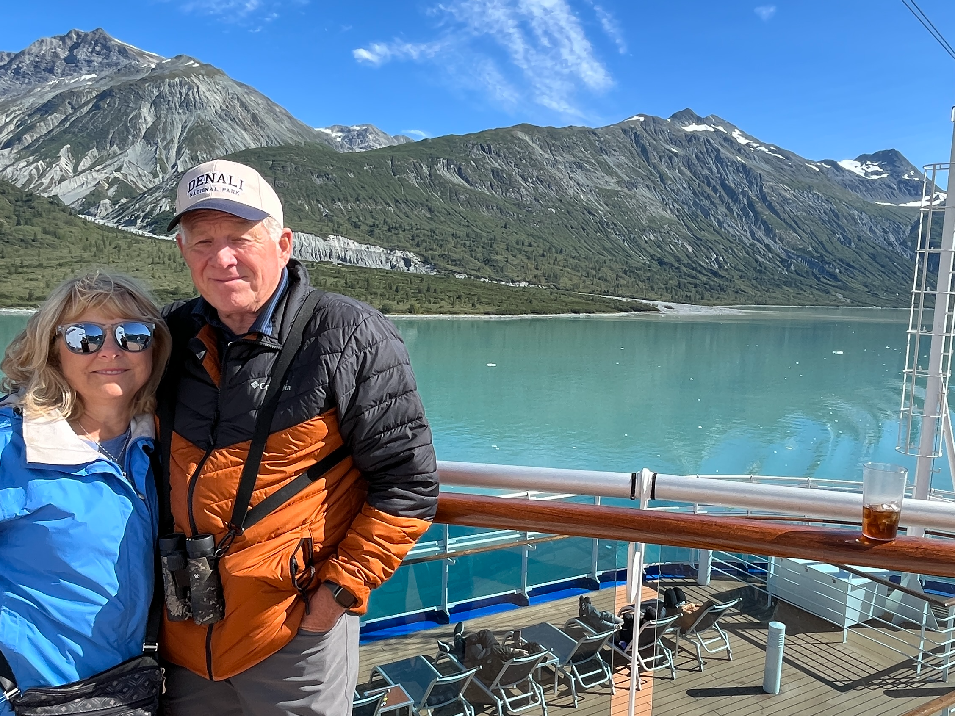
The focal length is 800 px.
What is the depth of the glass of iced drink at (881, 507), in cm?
124.1
